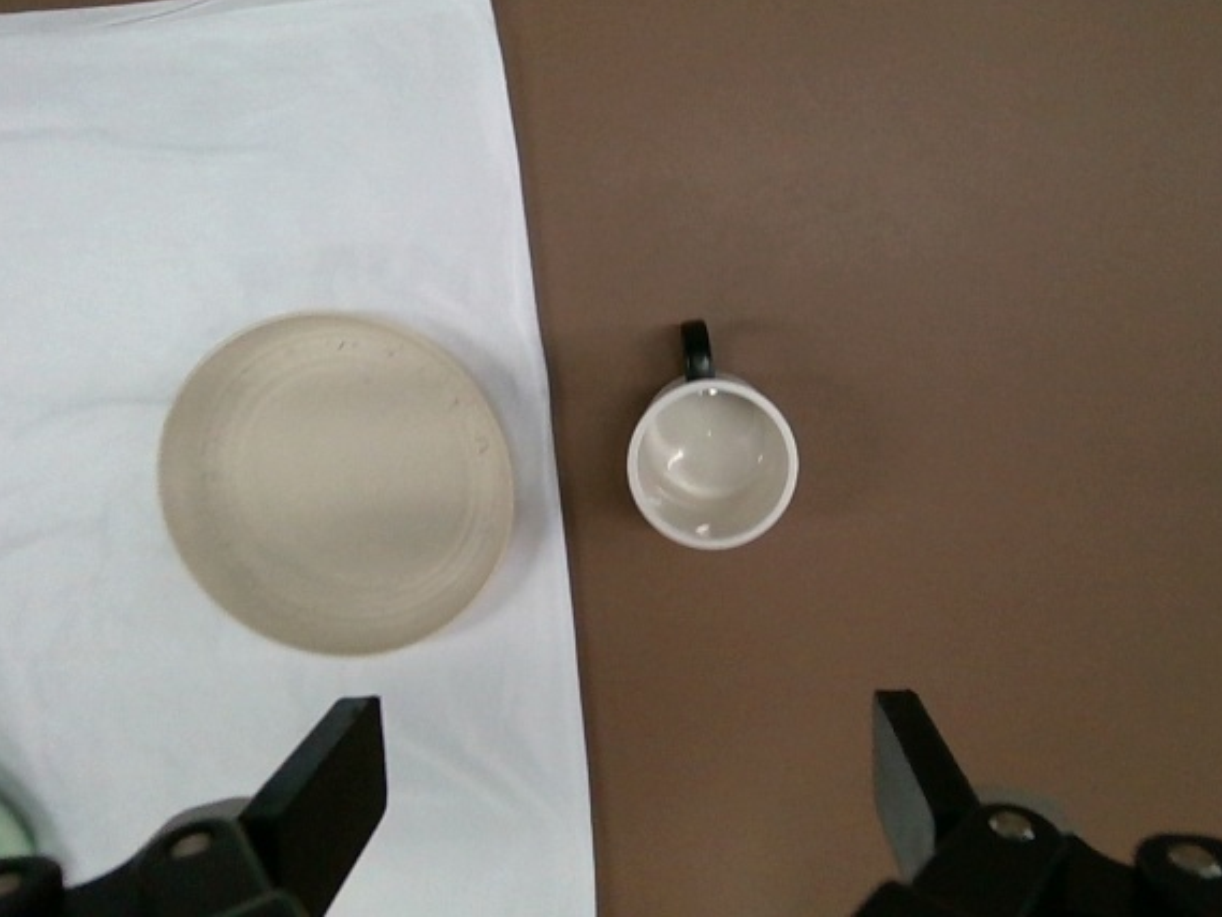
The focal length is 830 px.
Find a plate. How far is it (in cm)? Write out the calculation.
Position in the image: (338, 464)
Endpoints: (159, 483), (512, 483)
Span in pixels = 512 − 159 = 353 px
Real span ≈ 22.8 cm
Depth = focal length × real span / span in pixels = 830 × 22.8 / 353 = 53.6 cm
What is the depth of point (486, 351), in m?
0.537
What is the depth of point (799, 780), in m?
0.583
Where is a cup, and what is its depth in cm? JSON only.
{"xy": [714, 449], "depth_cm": 54.3}
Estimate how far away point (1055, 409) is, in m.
0.541
